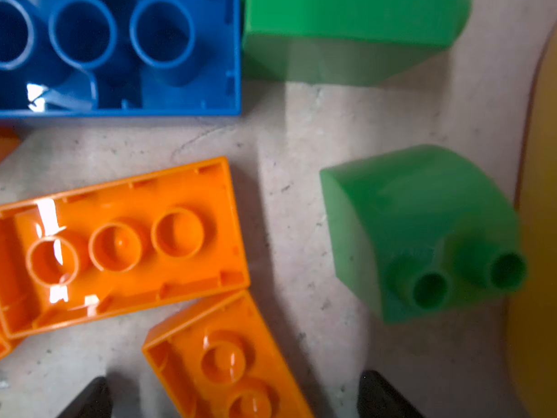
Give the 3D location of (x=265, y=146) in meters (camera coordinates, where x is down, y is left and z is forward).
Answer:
(-0.016, 0.004, 0.088)

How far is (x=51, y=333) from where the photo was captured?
0.08 m

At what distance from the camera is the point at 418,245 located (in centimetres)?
6.9

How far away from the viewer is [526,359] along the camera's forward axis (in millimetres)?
99

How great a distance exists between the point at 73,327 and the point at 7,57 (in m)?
0.07

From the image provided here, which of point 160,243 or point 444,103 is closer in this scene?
point 160,243

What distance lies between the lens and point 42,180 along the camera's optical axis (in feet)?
0.25

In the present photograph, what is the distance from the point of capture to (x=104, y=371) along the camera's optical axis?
0.289 ft

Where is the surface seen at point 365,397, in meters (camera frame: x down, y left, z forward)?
(0.050, -0.024, 0.092)

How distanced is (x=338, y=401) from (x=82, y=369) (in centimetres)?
8.3

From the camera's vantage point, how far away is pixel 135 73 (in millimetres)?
73

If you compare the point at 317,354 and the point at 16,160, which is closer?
the point at 16,160

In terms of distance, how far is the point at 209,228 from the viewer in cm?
8.1

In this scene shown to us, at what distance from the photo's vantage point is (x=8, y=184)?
76mm

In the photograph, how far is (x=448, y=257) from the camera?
0.07 metres

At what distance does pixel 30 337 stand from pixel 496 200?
0.418 feet

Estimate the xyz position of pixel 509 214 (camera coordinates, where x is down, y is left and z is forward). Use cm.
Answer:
(0.1, -4.8, 7.4)

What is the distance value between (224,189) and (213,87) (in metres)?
0.03

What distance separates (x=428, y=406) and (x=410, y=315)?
61mm

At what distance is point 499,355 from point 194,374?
0.10 m

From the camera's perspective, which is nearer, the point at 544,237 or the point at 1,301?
the point at 1,301
